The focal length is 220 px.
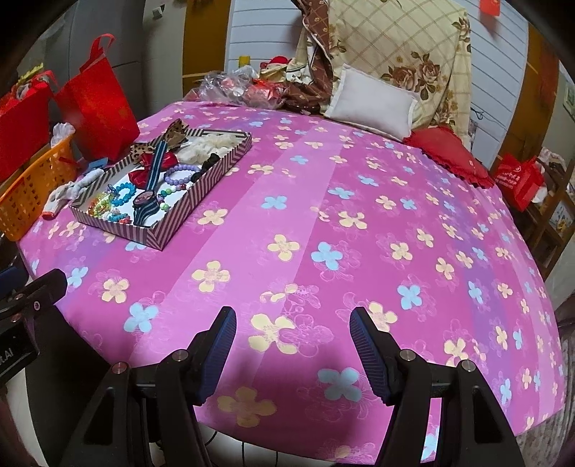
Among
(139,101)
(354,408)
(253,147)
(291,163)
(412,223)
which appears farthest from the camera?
(139,101)

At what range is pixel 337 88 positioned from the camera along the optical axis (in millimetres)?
843

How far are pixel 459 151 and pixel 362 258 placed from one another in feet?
2.62

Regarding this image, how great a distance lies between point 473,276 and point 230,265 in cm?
37.9

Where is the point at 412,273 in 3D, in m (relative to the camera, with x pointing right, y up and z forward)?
(0.165, -0.026, 0.265)

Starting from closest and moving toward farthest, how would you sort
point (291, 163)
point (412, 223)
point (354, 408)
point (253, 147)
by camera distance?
1. point (354, 408)
2. point (412, 223)
3. point (291, 163)
4. point (253, 147)

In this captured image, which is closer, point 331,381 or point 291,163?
point 331,381

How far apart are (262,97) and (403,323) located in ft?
3.29

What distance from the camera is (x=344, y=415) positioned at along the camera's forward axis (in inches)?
5.85

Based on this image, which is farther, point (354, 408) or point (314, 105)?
point (314, 105)

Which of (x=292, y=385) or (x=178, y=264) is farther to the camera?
(x=178, y=264)

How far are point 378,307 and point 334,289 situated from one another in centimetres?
5.4

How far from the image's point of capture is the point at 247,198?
1.060ft

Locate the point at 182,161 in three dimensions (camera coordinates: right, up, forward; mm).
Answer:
(-207, 178, 364)

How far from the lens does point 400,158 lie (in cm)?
55.0

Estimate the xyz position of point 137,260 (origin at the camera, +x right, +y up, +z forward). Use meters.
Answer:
(-0.186, -0.007, 0.225)

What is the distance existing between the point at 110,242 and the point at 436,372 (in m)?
0.36

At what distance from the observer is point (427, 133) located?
72.6 cm

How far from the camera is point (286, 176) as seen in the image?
380mm

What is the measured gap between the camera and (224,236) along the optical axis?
0.27m

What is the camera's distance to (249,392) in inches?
6.14

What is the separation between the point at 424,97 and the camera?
771 mm

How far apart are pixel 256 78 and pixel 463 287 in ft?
3.89
